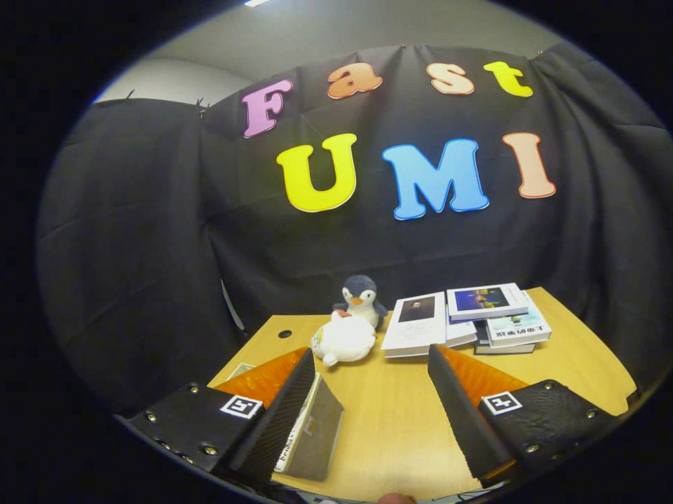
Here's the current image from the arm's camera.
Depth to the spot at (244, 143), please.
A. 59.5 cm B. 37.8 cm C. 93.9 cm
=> C
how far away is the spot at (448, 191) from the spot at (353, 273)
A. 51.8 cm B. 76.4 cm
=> A
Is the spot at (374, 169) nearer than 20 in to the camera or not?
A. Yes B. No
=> B
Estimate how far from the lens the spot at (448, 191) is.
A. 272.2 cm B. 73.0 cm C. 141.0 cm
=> B
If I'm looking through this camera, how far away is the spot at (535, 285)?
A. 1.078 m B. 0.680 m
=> B
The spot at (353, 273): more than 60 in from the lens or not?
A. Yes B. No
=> B
